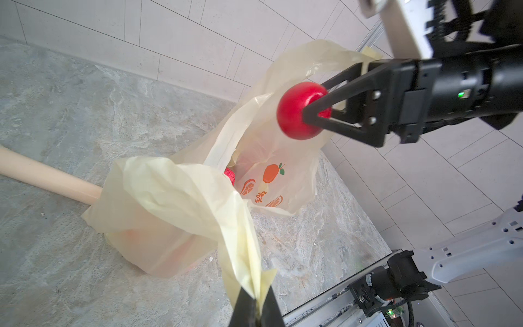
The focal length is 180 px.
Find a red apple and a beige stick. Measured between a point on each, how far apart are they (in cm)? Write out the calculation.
Red apple: pixel (306, 92), depth ≈ 20.3 cm
Beige stick: pixel (51, 183), depth ≈ 28.8 cm
Difference in the image plane ≈ 39.0 cm
Depth difference = 28.8 - 20.3 = 8.5 cm
Straight-line distance = √(difference in the image plane² + depth difference²) = √(39.0² + 8.5²) = 39.9 cm
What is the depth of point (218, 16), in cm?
57.6
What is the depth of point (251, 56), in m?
0.702
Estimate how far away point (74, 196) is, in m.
0.294
